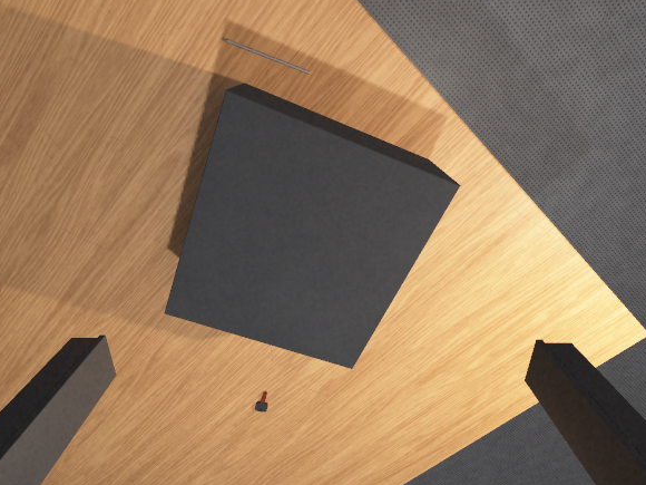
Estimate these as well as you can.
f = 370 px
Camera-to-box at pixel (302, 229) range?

I'd estimate 0.341 m.

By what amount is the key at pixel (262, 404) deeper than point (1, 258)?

Just about 0.124 m.

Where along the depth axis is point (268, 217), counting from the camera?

The depth is 0.334 m.

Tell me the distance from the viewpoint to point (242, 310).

0.379 m.

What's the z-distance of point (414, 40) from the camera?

Point (414, 40) sits about 1.128 m away.

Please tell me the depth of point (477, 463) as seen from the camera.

2.055 m.

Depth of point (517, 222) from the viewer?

The camera is 0.453 m from point (517, 222).

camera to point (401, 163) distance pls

0.317 m or so.

